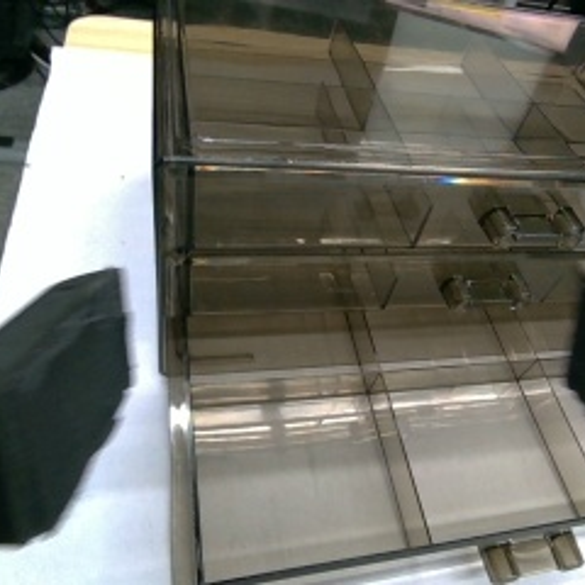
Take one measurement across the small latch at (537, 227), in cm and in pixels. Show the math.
Physical size ~ 3.3 cm
Opposite edges: (483, 227), (583, 227)
Apparent size = 583 - 483 = 100 px
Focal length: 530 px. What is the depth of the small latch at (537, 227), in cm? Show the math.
Depth = focal length * physical size / apparent size = 530 * 3.3 / 100 = 17.5 cm
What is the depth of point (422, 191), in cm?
15.9
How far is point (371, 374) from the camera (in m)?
0.226
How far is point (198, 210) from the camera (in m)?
0.148
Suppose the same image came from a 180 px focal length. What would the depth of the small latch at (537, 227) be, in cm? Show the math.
Depth = focal length * physical size / apparent size = 180 * 3.3 / 100 = 5.9 cm
